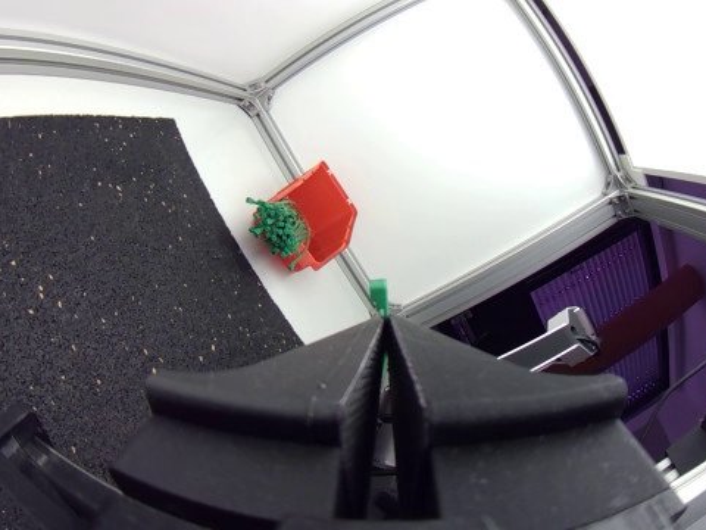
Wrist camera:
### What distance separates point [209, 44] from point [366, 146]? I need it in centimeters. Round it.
45 centimeters.

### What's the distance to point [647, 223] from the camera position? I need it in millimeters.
1991 millimeters.

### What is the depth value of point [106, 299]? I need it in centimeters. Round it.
25 centimeters.

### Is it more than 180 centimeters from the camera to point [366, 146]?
No.

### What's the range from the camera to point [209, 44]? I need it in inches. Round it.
19 inches.

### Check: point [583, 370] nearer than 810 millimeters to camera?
No.

